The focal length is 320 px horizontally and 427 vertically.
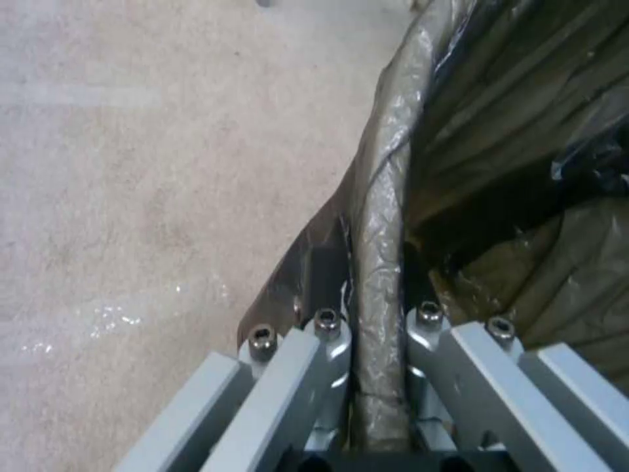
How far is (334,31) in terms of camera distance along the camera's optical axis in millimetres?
1045

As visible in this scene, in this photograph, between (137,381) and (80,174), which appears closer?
(137,381)

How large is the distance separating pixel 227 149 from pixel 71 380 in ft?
1.305

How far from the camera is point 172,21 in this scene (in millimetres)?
830

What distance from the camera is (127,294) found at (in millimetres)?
464

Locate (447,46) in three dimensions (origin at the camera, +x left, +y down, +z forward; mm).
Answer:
(-56, -61, 133)

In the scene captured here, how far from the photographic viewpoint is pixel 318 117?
795mm

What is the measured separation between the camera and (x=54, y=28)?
2.294ft

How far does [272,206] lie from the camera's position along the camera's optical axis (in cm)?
62.0

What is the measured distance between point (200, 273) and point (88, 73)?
44.1 centimetres

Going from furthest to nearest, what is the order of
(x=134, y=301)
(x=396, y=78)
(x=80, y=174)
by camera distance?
(x=80, y=174)
(x=134, y=301)
(x=396, y=78)

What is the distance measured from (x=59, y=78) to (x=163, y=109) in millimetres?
197

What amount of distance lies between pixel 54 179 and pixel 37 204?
43mm

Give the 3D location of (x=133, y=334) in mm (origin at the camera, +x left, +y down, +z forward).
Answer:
(247, 97, 440)

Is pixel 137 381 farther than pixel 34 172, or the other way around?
pixel 34 172

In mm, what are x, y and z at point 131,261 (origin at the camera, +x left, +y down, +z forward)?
(278, 25, 490)

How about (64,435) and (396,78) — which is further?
(64,435)

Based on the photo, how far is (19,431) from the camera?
0.357 m

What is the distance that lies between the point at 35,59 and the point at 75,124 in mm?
173

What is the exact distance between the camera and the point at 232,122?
2.315 feet

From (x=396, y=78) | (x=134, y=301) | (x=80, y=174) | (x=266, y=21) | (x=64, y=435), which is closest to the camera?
(x=396, y=78)

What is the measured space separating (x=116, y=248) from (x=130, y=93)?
0.303 m

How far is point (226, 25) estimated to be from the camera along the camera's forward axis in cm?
88.9
